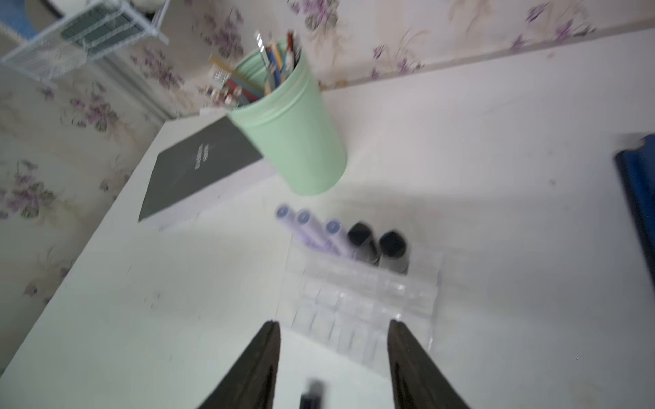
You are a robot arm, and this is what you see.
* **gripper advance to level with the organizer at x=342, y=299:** 12.6 cm
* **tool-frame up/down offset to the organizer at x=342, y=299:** down by 11.9 cm
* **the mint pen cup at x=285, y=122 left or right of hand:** left
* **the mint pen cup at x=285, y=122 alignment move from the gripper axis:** left by 4.9 cm and up by 5.1 cm
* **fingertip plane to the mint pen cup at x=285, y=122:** 18.8 cm
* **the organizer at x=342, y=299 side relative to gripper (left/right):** right
